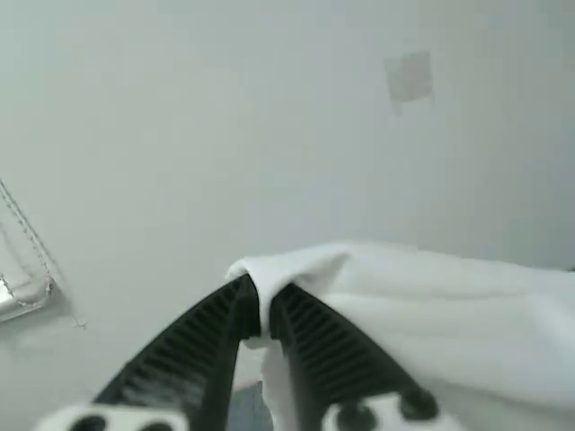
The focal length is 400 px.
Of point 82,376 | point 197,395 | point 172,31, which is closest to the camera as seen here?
point 197,395

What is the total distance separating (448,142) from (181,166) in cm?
37.6

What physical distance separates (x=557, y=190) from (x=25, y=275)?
0.785m

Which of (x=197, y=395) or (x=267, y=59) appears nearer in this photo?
(x=197, y=395)

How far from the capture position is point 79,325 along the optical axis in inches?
23.34

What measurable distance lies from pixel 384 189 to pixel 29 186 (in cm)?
47.9

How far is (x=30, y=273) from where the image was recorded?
1.834 feet

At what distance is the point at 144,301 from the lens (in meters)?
0.593

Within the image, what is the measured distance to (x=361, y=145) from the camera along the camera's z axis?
1.864ft

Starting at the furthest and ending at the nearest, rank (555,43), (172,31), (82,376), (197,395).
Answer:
(82,376) → (555,43) → (172,31) → (197,395)

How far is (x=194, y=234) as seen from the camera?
22.68 inches

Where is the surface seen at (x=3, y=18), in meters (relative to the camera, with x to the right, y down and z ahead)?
(-0.334, -0.234, 0.474)

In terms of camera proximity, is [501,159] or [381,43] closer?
[381,43]

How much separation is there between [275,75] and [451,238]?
0.354 metres

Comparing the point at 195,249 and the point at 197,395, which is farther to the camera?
the point at 195,249

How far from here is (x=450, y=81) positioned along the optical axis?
1.821ft

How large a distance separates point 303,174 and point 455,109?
0.751 feet

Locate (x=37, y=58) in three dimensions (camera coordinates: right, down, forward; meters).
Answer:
(-0.302, -0.191, 0.492)

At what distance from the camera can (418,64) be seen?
21.52 inches

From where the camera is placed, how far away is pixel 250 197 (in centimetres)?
57.2

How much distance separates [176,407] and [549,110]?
26.49 inches

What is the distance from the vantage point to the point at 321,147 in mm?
565

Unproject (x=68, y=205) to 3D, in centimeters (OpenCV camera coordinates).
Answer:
(-28.9, -1.5, 54.3)
